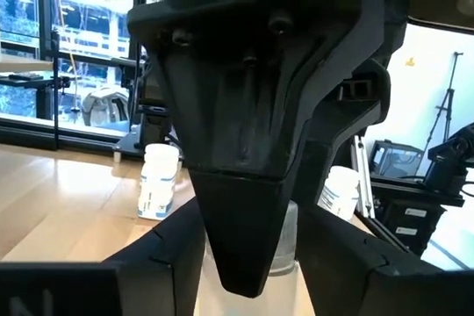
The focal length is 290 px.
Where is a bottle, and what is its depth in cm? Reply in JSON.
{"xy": [160, 167], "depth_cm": 32.2}
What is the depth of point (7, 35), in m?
2.767
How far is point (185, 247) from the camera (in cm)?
6.8
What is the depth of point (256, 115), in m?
0.067
